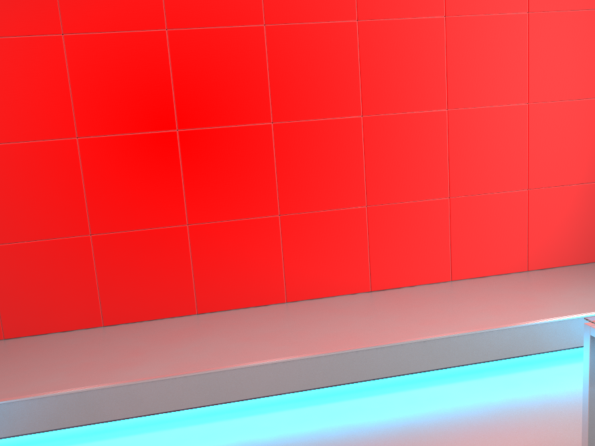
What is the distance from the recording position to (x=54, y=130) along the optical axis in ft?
9.67

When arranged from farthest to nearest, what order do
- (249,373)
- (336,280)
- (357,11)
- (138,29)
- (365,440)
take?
1. (336,280)
2. (357,11)
3. (138,29)
4. (249,373)
5. (365,440)

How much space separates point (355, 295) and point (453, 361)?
807mm

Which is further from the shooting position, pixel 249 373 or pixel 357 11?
pixel 357 11

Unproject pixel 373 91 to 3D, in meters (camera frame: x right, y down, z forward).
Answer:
(0.41, -0.72, 3.26)

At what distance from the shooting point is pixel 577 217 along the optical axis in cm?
365

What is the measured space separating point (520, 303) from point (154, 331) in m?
1.88

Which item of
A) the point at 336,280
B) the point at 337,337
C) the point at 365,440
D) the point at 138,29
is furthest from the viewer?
the point at 336,280

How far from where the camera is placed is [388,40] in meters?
3.24

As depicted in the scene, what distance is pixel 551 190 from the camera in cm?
358

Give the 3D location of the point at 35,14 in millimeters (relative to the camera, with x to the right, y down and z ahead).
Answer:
(-1258, -1003, 2855)

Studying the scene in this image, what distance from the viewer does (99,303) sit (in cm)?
312

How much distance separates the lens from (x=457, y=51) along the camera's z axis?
3.33 metres

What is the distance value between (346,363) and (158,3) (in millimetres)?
1969

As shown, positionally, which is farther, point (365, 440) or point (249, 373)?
point (249, 373)

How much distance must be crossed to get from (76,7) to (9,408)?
1873 mm

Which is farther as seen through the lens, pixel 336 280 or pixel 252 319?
pixel 336 280

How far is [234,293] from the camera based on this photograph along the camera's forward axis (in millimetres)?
3269

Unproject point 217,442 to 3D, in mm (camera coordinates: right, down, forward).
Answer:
(-324, 889, 2383)

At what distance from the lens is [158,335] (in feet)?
9.67

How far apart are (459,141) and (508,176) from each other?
379 millimetres

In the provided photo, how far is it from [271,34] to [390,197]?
3.62 ft

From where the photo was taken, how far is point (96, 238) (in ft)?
10.1
